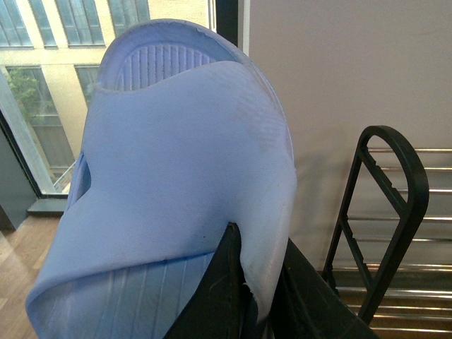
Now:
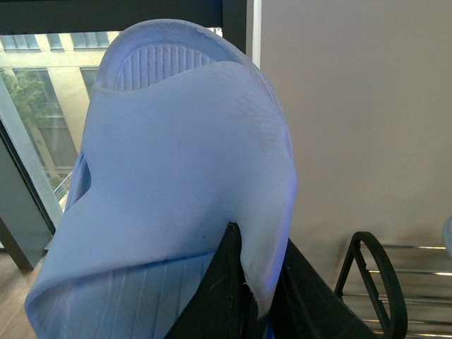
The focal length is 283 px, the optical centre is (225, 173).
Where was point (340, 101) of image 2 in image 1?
[336, 99]
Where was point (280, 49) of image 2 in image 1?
[277, 47]
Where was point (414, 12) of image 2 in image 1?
[409, 10]
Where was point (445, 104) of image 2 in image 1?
[439, 102]
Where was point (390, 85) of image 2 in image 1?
[386, 83]
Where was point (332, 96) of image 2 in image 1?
[328, 94]
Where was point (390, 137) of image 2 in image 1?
hidden
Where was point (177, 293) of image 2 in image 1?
moved
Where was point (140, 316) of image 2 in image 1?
moved
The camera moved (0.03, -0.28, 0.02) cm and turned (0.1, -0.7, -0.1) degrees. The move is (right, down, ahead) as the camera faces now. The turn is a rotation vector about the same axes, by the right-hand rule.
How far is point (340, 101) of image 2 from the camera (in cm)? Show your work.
Same point in image 1: (336, 99)
Lens distortion: small
Corrected for the turn = (336, 99) rotated by (-0.1, 0.7, 0.1) degrees = (340, 99)
Shift in y = 99 - 101 = -2 px, too small to triangulate
Estimated depth ~ 43.1 cm
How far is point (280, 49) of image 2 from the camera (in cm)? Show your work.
Same point in image 1: (277, 47)
Lens distortion: small
Corrected for the turn = (277, 47) rotated by (-0.1, 0.7, 0.1) degrees = (281, 47)
Shift in y = 47 - 49 = -2 px, too small to triangulate
Estimated depth ~ 39.8 cm
